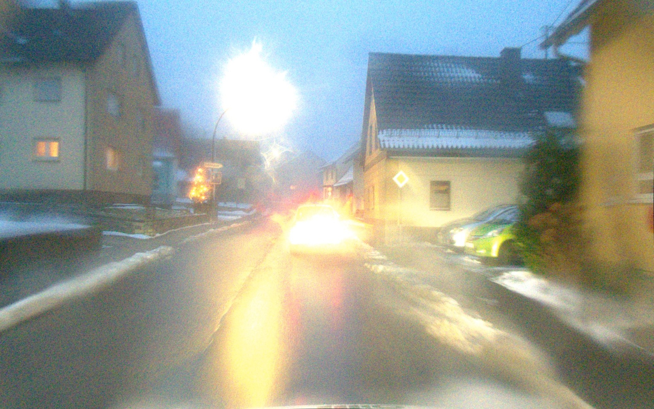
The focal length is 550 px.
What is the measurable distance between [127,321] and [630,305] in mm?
6364

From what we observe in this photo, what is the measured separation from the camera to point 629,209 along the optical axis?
9.18m

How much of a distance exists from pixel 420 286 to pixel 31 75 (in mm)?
23290

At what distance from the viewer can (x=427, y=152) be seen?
1876 cm

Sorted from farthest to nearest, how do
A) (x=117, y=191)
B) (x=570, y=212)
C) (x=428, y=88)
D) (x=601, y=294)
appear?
(x=117, y=191) > (x=428, y=88) > (x=570, y=212) > (x=601, y=294)

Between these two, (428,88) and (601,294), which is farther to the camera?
(428,88)

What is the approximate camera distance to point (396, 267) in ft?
37.9

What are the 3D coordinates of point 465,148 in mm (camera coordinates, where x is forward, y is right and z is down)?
(18599, 4488, -1710)

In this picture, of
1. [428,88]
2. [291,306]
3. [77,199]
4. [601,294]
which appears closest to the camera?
[601,294]

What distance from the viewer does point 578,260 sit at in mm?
8868

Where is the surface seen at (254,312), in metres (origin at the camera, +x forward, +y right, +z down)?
(7.57, -1.07, 1.46)

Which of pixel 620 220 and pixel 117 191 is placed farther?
pixel 117 191

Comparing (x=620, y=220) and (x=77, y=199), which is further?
(x=77, y=199)

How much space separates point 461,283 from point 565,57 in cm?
443

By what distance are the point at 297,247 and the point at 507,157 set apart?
804 centimetres

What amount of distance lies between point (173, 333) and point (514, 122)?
16.3m

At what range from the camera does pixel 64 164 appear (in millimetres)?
25322

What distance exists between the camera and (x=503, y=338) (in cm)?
594

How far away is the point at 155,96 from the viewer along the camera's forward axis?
34.7 metres

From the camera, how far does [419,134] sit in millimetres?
18937

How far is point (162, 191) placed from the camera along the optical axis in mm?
54259

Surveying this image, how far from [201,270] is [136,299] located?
3566 millimetres

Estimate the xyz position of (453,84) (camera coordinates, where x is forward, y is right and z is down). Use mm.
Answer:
(21525, 4750, -4342)
